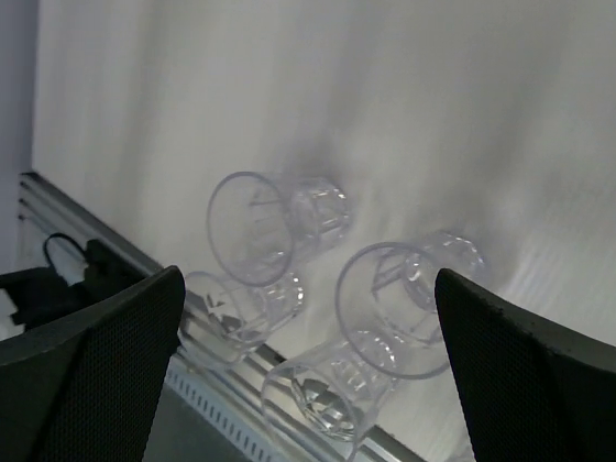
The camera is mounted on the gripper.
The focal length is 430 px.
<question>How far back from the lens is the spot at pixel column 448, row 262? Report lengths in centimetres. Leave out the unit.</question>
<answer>31.6</answer>
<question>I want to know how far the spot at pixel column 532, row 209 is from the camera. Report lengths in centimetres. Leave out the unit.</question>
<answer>27.8</answer>
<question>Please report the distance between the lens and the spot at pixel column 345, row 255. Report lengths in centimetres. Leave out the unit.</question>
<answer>36.6</answer>
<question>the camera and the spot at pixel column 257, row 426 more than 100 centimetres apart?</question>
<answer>No.</answer>
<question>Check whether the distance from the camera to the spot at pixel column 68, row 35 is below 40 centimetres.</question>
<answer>No.</answer>
